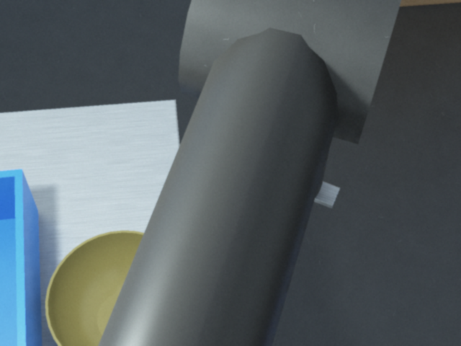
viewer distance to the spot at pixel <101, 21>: 8 feet.
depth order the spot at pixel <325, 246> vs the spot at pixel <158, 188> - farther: The spot at pixel <325, 246>.
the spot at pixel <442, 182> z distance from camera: 7 feet.
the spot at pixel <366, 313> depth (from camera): 7 feet.
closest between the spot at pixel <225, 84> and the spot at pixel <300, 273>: The spot at pixel <225, 84>.
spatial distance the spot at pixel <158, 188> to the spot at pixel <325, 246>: 3 feet.
